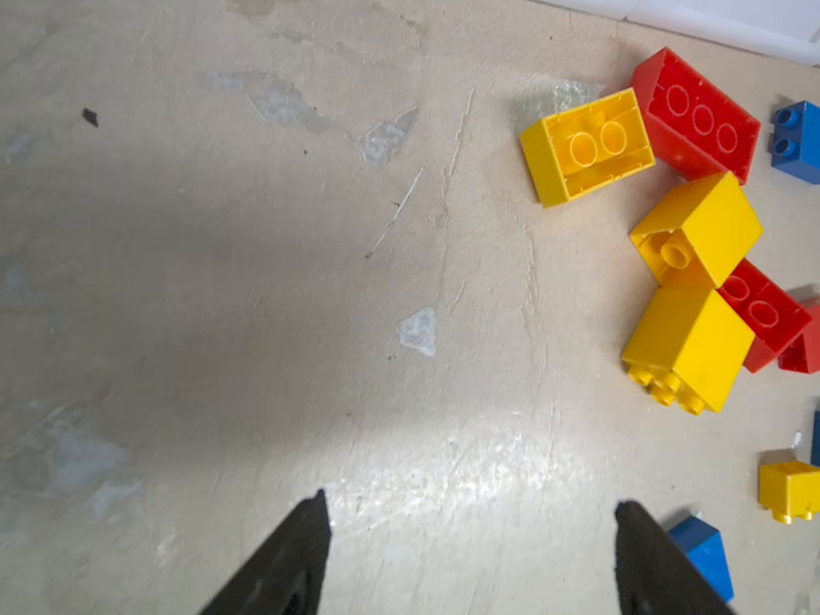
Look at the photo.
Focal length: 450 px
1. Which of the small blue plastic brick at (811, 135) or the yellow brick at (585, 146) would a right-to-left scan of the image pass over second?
the yellow brick
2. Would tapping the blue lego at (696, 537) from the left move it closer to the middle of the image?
no
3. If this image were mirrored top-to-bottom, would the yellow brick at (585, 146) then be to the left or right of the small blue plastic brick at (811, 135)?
left
